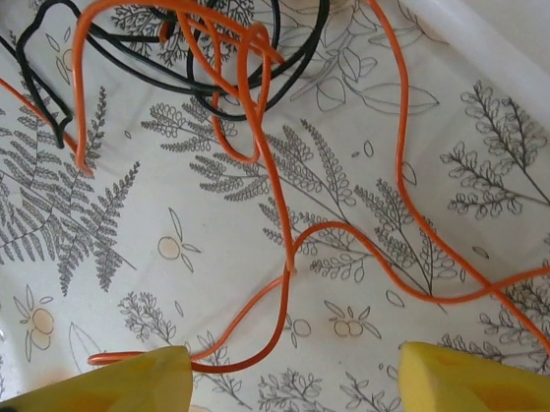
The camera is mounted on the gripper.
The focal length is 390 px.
> hand lined up w/ the knot near (218,39) to within 3.4 cm?
No.
> For this image, determine the depth of the knot near (218,39). Use cm.
About 11.4 cm.
